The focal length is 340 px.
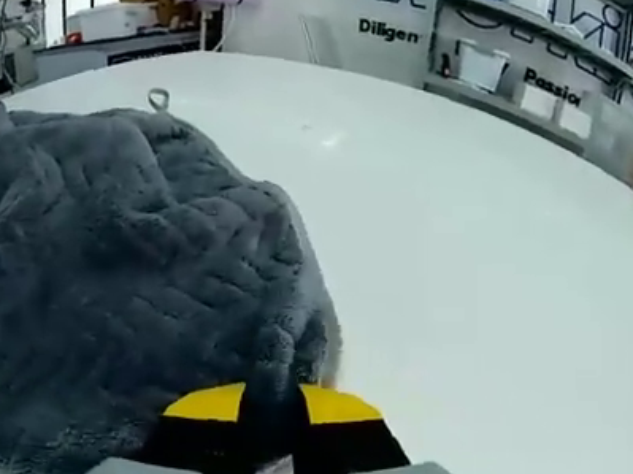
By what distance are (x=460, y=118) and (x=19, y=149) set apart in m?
0.712

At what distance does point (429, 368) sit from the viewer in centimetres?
14.7

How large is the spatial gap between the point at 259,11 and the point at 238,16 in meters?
0.219

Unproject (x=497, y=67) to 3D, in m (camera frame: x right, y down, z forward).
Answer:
(1.173, -1.029, 1.676)

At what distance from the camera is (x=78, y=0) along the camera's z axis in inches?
138.83

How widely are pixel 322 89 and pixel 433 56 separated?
1977 mm

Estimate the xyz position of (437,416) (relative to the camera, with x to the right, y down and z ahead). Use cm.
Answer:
(5.6, 7.9, 12.6)

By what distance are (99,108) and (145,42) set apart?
2.144 metres

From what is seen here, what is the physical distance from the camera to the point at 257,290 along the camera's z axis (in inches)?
5.70

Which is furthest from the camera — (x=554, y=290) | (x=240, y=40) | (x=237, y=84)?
(x=240, y=40)

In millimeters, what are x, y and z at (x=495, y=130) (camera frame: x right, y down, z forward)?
(381, -214, 602)

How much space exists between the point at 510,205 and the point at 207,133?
0.338 metres

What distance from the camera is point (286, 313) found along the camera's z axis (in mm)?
138

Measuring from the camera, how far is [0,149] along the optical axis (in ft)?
0.383

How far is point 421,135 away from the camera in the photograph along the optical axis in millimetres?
451

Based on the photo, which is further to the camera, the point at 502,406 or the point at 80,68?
the point at 80,68

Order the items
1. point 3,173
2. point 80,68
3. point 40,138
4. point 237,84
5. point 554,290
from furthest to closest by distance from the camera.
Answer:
point 80,68 > point 237,84 > point 554,290 > point 40,138 > point 3,173

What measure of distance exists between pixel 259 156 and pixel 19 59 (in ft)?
17.223

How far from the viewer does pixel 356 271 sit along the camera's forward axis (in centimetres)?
19.7

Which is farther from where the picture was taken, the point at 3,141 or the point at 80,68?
the point at 80,68

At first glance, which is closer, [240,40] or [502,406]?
[502,406]

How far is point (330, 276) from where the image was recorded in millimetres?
190

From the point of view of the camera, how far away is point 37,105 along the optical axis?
42.0 cm
